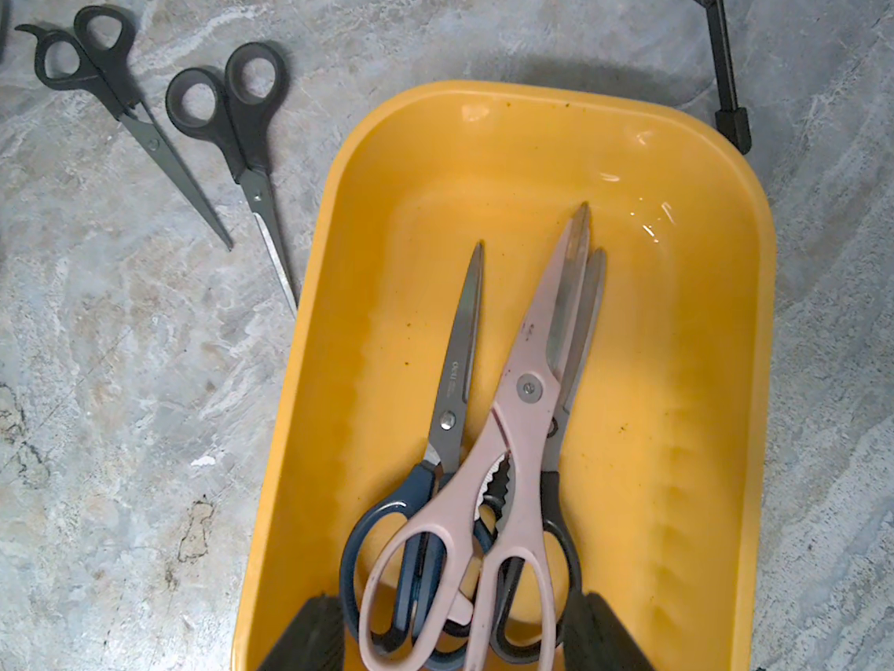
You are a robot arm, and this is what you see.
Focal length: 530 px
The gripper needs to line up with the pink-handled scissors at x=525, y=429; what side-to-side move does that take? Reply in plain English.
I'd say 33 mm right.
Would moving the gripper 60 mm in its pointing direction leave it still before the pink-handled scissors at x=525, y=429?
Yes.
